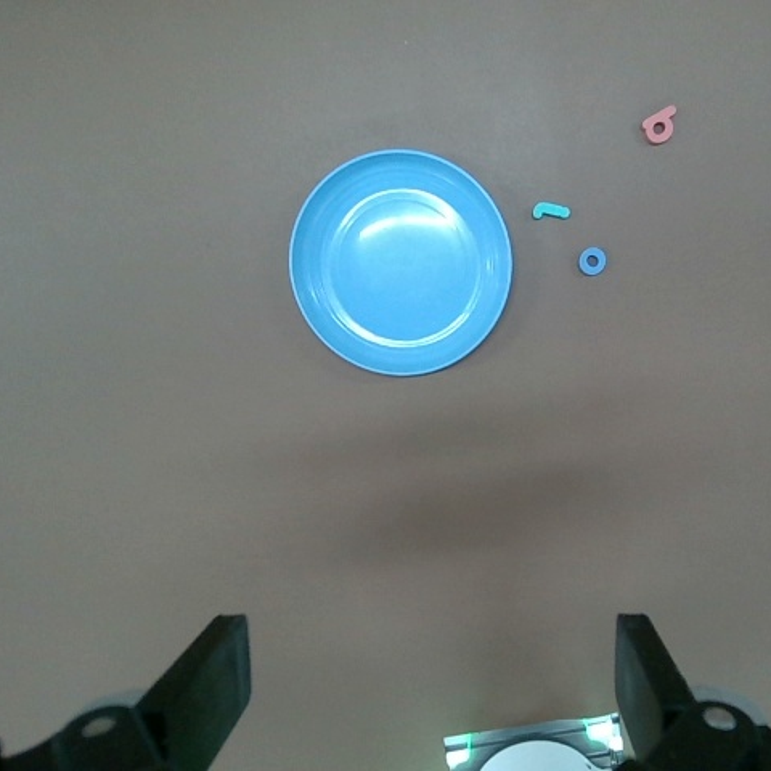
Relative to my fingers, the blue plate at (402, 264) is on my left.
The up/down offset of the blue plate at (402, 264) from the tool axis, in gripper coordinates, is 14cm up.
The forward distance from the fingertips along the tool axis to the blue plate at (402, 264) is 42cm.
